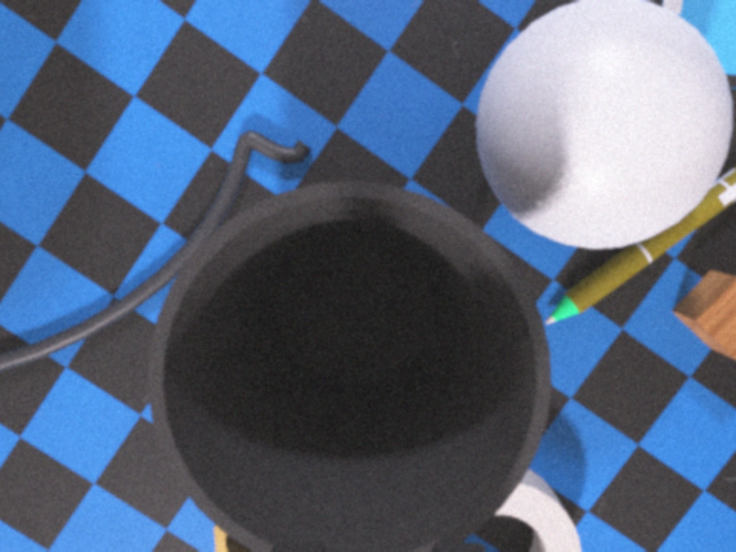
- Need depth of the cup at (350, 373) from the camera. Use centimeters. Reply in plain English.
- The cup at (350, 373) sits about 23.9 centimeters away.
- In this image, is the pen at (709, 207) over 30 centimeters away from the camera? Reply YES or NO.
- NO.
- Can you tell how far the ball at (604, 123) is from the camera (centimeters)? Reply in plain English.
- The depth is 16.9 centimeters.
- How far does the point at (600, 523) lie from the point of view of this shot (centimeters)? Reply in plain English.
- Estimated at 25.0 centimeters.
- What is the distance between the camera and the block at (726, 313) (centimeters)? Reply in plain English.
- About 22.3 centimeters from the camera.
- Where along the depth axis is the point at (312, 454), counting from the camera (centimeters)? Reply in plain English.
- Close to 19.1 centimeters.
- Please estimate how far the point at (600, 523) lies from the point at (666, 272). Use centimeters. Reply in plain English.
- Roughly 8.9 centimeters in a straight line.
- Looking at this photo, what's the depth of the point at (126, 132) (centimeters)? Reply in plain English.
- About 23.4 centimeters from the camera.
